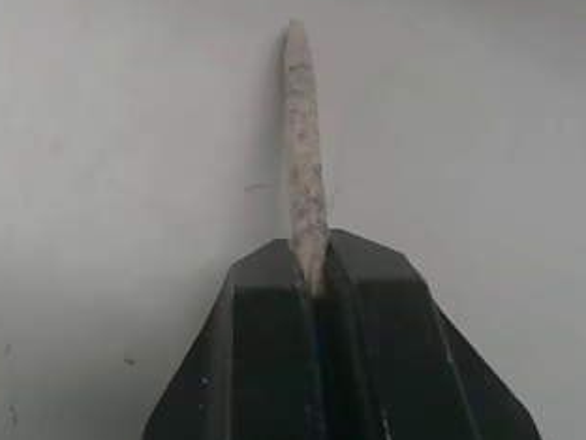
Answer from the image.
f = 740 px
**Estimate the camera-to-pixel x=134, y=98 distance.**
It's 0.11m away.

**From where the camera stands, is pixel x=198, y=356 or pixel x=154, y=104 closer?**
Pixel x=198, y=356.

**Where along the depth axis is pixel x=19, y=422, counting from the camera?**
It's roughly 0.09m from the lens.

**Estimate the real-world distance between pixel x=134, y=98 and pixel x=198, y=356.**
About 0.05m.

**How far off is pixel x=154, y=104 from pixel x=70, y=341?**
About 0.04m apart.

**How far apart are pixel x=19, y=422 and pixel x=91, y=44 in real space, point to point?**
The distance is about 0.06m.

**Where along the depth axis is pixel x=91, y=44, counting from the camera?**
About 0.11m from the camera.

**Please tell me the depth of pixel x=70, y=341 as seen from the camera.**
Around 0.10m.

